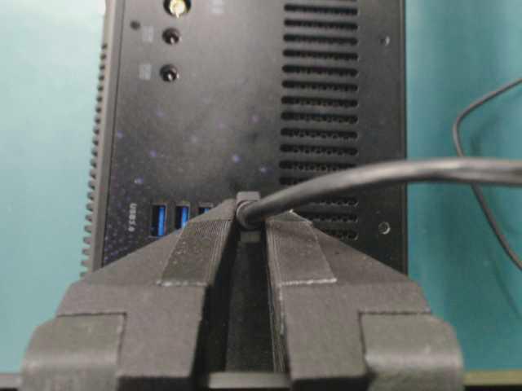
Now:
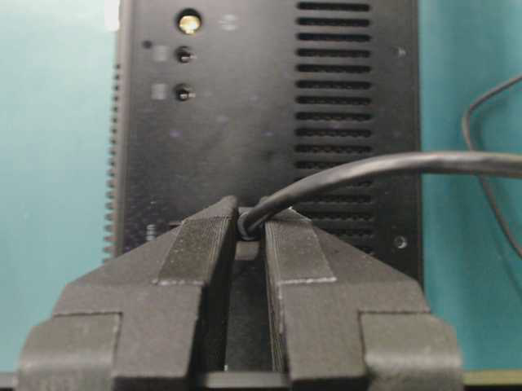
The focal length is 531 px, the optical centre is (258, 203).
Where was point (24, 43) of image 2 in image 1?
[18, 39]
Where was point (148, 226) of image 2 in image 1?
[131, 205]
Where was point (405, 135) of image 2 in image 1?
[391, 122]
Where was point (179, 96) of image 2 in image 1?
[166, 77]
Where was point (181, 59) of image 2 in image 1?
[168, 40]
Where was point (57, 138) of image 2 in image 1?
[48, 133]
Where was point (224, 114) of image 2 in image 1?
[210, 96]
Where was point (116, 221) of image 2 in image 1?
[98, 199]
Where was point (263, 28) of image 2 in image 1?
[252, 12]
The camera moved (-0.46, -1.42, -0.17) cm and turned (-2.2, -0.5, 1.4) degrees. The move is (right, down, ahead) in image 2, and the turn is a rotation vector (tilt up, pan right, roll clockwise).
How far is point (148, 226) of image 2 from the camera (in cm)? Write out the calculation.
Match in image 1: (131, 205)
Lens distortion: small
Without the rotation = (131, 205) rotated by (2.2, 0.5, -1.4) degrees = (136, 188)
Parallax in y = 188 - 226 = -38 px
Pixels from centre = 188 - 203 = -15 px
Depth = (focal length * move down - pixels from centre * move ahead) / parallax = (531 * (-1.42) - (-15) * (-0.17)) / (-38) = (-754.02 - 2.55) / (-38) = -756.57 / (-38) = 19.9 cm
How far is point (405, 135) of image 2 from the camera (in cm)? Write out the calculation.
Match in image 1: (391, 122)
Lens distortion: small
Without the rotation = (391, 122) rotated by (2.2, 0.5, -1.4) degrees = (395, 97)
Parallax in y = 97 - 135 = -38 px
Pixels from centre = 97 - 203 = -106 px
Depth = (focal length * move down - pixels from centre * move ahead) / parallax = (531 * (-1.42) - (-106) * (-0.17)) / (-38) = (-754.02 - 18.02) / (-38) = -772.04 / (-38) = 20.3 cm
